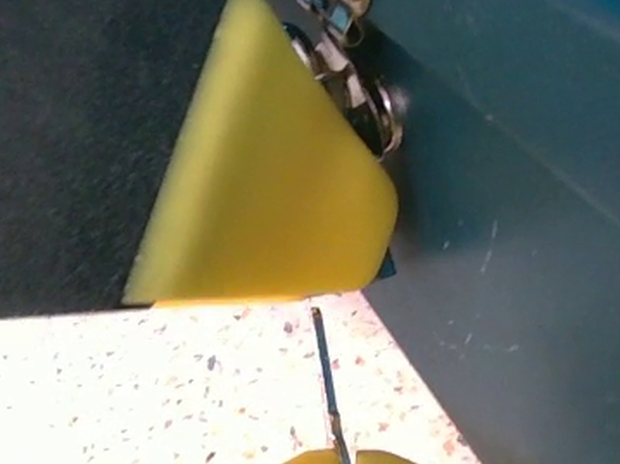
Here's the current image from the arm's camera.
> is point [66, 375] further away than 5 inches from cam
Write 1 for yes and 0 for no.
1
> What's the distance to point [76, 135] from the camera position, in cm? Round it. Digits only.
6
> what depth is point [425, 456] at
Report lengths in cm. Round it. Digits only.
16
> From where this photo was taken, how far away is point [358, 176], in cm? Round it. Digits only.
9
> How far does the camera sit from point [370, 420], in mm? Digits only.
173
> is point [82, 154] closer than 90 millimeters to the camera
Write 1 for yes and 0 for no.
1
